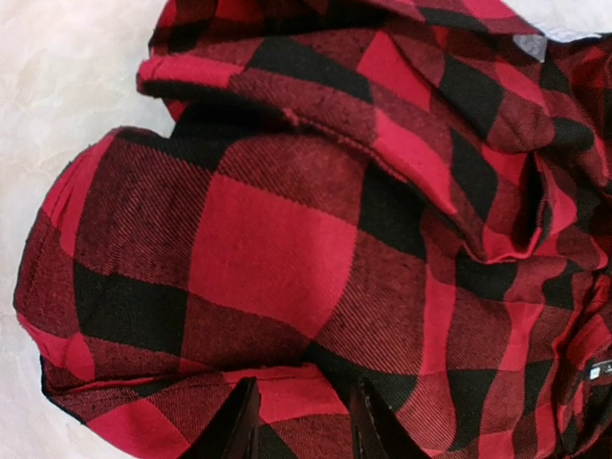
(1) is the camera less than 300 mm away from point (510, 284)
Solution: yes
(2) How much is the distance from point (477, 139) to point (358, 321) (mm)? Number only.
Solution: 109
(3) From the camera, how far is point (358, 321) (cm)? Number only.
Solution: 10
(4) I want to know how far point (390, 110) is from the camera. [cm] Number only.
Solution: 10
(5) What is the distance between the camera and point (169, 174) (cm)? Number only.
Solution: 9
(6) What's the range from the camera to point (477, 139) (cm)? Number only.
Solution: 14
